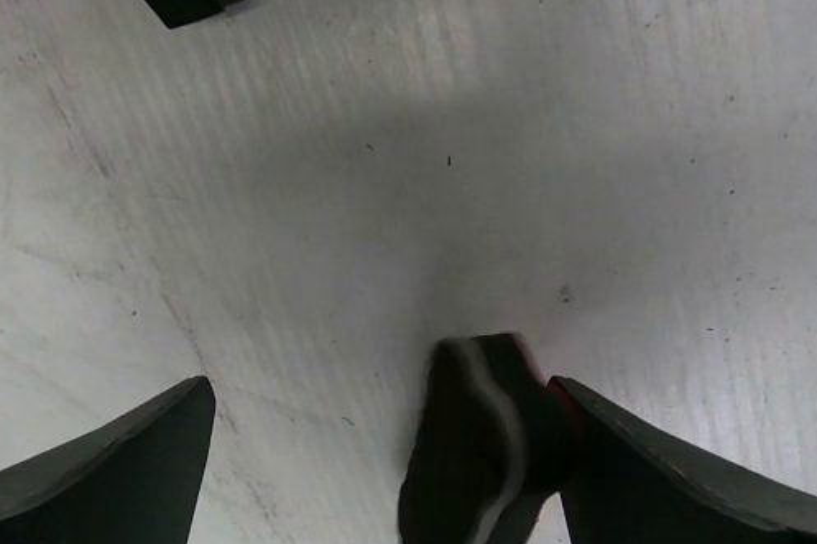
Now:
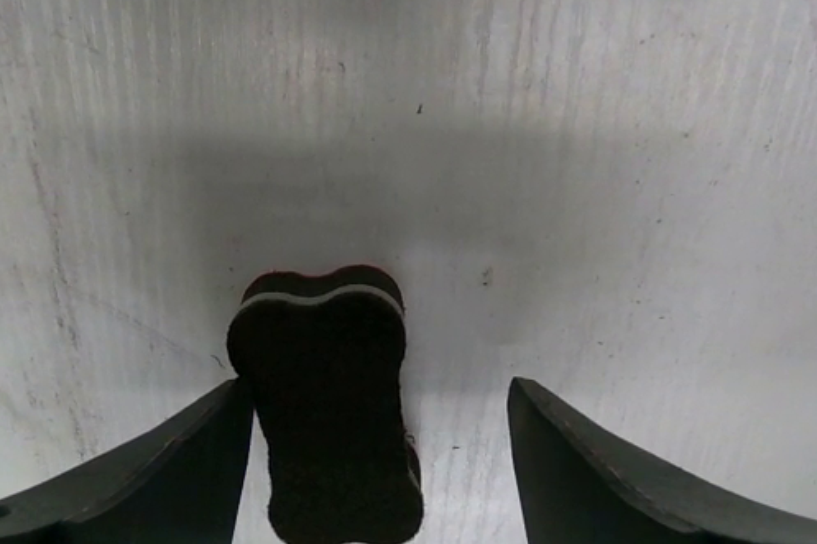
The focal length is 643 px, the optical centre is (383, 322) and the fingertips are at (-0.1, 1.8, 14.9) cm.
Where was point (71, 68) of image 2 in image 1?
[168, 217]
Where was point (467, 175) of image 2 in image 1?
[515, 205]
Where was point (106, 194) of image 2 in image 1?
[221, 305]
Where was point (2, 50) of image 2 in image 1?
[120, 219]
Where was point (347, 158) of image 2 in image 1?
[399, 222]
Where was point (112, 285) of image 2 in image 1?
[248, 376]
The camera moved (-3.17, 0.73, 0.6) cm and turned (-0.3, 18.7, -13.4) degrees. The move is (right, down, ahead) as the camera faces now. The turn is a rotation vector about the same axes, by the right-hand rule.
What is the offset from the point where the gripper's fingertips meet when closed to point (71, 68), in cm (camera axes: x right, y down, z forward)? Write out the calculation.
Match in image 1: (168, 217)
Lens distortion: small
Without the rotation = (168, 217) rotated by (0.3, -18.7, 13.4) degrees = (-63, 111)
Shift in x = -63 − 71 = -134 px
Pixels from centre = -63 − 383 = -446 px
Depth = (focal length × move right − pixels from centre × move ahead) ÷ shift = (643 × (-3.17) − (-446) × 0.6) ÷ (-134) = (-2038.31 − (-267.6)) ÷ (-134) = -1770.71 ÷ (-134) = 13.2 cm
Right of the camera = (x − centre x) × depth ÷ focal length = (71 − 383) × 13.2 ÷ 643 = -6.4 cm
Down from the camera = (y − centre y) × depth ÷ focal length = (68 − 322) × 13.2 ÷ 643 = -5.2 cm
From the fingertips = (right, down, depth) − fingertips = (-6.4, -5.2, 13.2) − (-0.1, 1.8, 14.9) = (-6.3, -7.0, -1.7) cm
Between the fingers? no
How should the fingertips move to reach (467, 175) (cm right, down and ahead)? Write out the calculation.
Match in image 1: (515, 205)
Lens distortion: small
Without the rotation = (515, 205) rotated by (0.3, -18.7, 13.4) degrees = (328, 213)
Shift in x = 328 − 467 = -139 px
Pixels from centre = 328 − 383 = -55 px
Depth = (focal length × move right − pixels from centre × move ahead) ÷ shift = (643 × (-3.17) − (-55) × 0.6) ÷ (-139) = (-2038.31 − (-33)) ÷ (-139) = -2005.31 ÷ (-139) = 14.4 cm
Right of the camera = (x − centre x) × depth ÷ focal length = (467 − 383) × 14.4 ÷ 643 = 1.9 cm
Down from the camera = (y − centre y) × depth ÷ focal length = (175 − 322) × 14.4 ÷ 643 = -3.3 cm
From the fingertips = (right, down, depth) − fingertips = (1.9, -3.3, 14.4) − (-0.1, 1.8, 14.9) = (2.0, -5.1, -0.5) cm
Between the fingers? no
